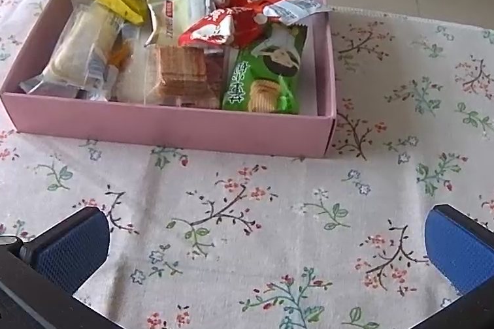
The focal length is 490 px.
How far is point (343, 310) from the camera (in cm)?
27.7
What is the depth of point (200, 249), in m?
0.30
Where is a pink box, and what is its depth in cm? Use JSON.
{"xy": [298, 136], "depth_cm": 34.2}
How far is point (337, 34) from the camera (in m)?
0.46
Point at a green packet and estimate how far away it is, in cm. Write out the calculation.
Location: (261, 85)
Edge pixels: (235, 64), (298, 71)
Apparent span = sqrt((298 - 235)**2 + (71 - 64)**2) = 63 px
Actual span ~ 4.8 cm
Distance from the camera = focal length * actual span / apparent span = 490 * 4.8 / 63 = 37.3 cm
